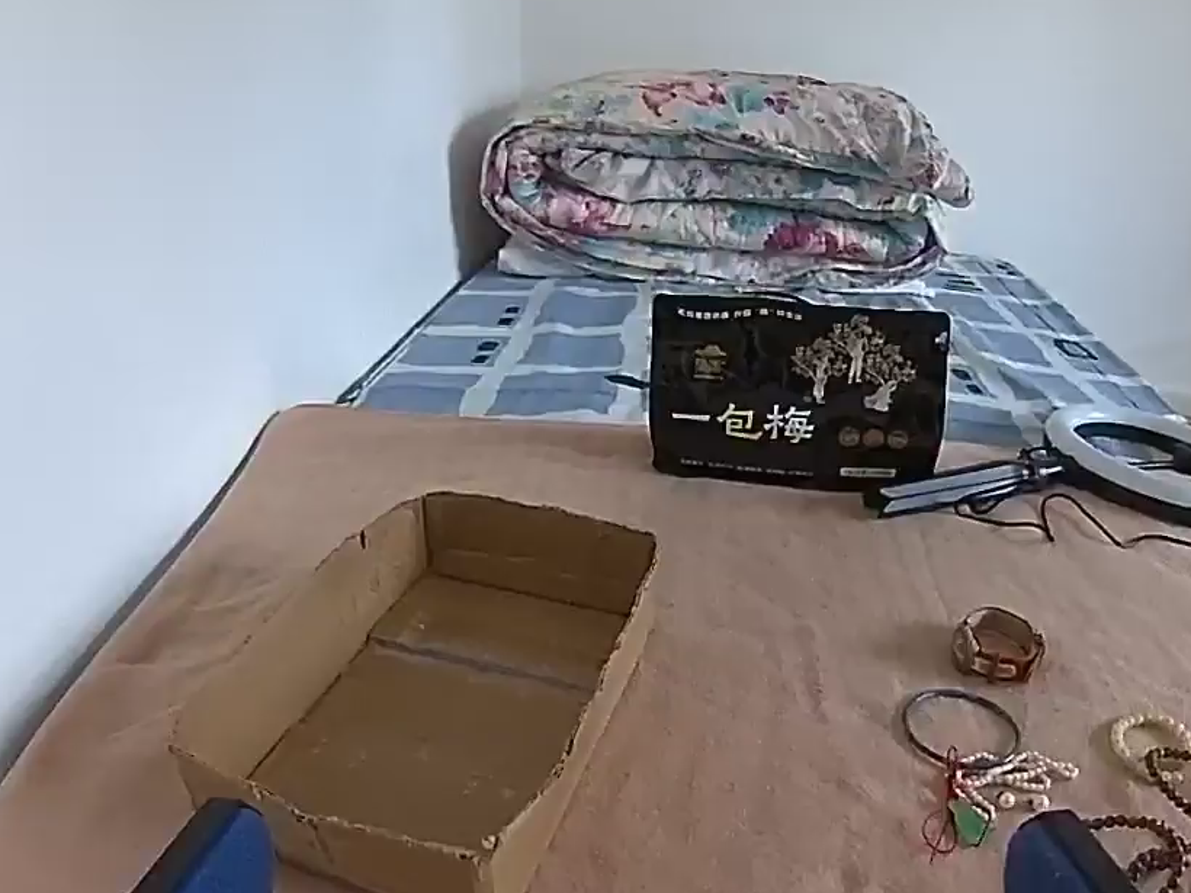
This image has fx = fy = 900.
Which way the black snack bag at [785, 391] moves to reach the cardboard box at [413, 719], left or right in the image: left.
Sliding the black snack bag at [785, 391] over to the cardboard box at [413, 719] would move it in the image in this vertical direction: down.
Pushing the black snack bag at [785, 391] to the cardboard box at [413, 719] moves it, in depth from the camera, closer
